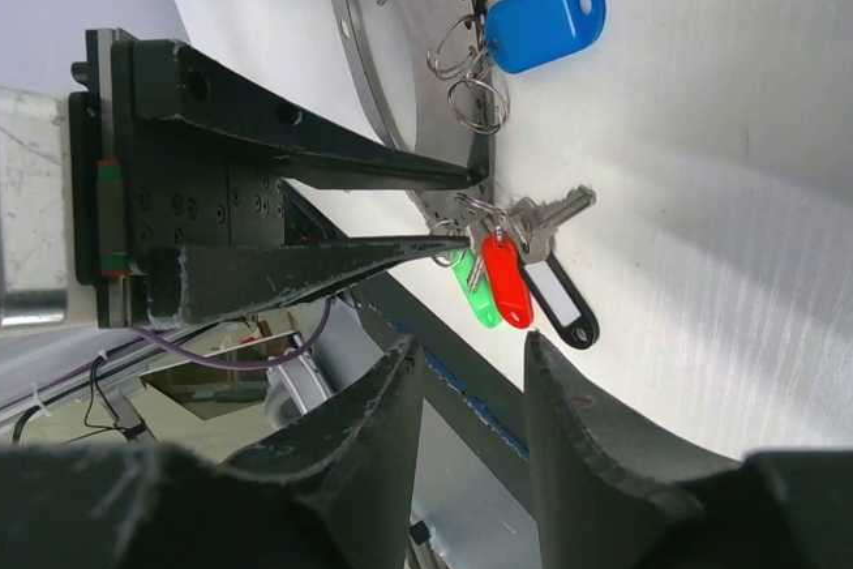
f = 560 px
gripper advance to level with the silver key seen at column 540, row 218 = 7.0 cm
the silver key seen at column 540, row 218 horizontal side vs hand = Right
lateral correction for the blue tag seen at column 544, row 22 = Right 2.0 cm
